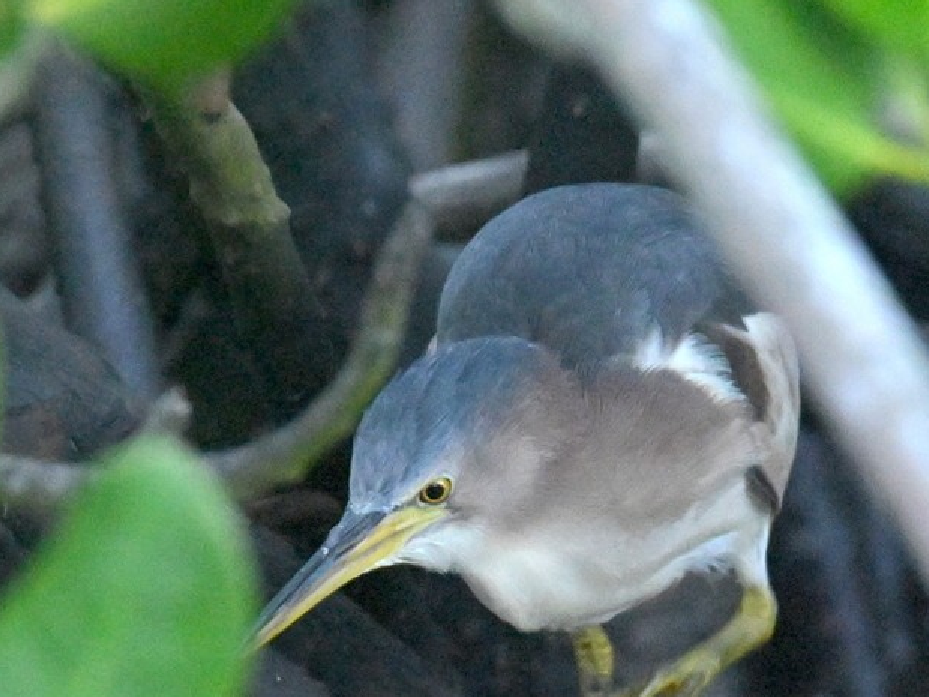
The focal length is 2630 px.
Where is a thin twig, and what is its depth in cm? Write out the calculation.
Position in the image: (293, 434)
Endpoints: (15, 508), (405, 323)
Size in pixels = √((405 - 15)² + (508 - 323)²) = 432 px
Actual size ≈ 10.0 cm
Depth = focal length · actual size / size in pixels = 2630 · 10.0 / 432 = 60.9 cm
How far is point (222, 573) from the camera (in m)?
0.512
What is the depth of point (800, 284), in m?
0.517
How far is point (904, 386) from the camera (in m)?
0.515
